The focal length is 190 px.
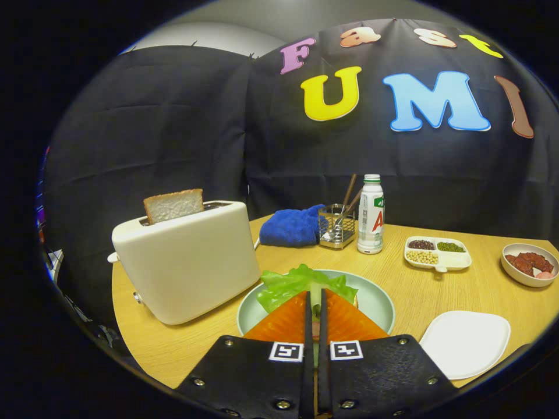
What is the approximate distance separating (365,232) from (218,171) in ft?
3.04

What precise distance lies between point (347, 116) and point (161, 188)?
0.97 metres

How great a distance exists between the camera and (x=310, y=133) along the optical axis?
2.567 feet

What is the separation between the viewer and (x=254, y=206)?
115.3cm

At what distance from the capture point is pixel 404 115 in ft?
1.57

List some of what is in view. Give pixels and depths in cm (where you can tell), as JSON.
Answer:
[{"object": "white bottle", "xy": [371, 215], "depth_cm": 38.9}, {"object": "white tray", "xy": [466, 343]}, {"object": "cream toaster", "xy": [190, 265], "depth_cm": 23.5}, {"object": "leafy greens", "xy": [296, 283]}, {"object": "pale green plate", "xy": [377, 304], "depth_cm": 22.1}, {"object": "wooden table", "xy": [422, 291], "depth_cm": 22.9}]

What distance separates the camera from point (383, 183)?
59.7 centimetres

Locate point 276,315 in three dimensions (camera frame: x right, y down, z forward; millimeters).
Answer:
(-5, 77, 104)

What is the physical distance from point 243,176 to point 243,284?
96.2cm

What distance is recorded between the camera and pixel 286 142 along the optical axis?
88.7 cm

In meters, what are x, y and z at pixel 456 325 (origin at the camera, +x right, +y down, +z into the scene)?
(0.232, 0.188, 0.122)

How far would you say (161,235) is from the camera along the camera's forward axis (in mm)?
205

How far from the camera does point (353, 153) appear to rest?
25.90 inches

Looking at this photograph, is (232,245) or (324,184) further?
(324,184)

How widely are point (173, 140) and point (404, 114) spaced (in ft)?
3.56

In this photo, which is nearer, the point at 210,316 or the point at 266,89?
the point at 210,316

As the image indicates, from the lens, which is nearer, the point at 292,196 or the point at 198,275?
the point at 198,275

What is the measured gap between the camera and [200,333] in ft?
0.69
